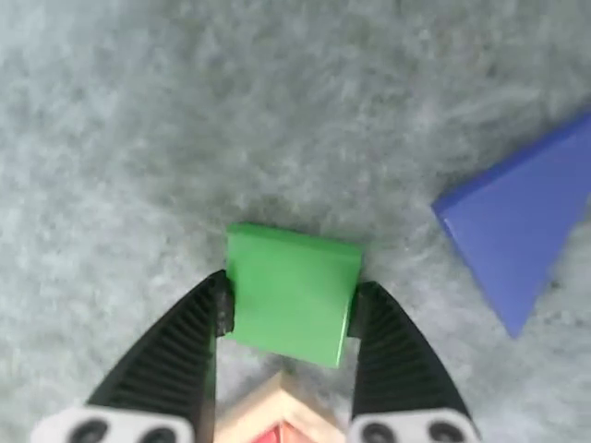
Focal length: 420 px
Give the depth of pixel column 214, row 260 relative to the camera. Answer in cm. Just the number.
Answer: 12.8
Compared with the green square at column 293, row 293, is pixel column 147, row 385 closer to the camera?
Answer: Yes
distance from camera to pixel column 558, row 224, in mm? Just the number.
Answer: 105
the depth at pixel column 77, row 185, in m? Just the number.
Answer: 0.123
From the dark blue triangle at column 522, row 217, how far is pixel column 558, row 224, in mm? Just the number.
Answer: 10
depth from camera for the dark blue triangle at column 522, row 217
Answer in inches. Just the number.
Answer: 4.1
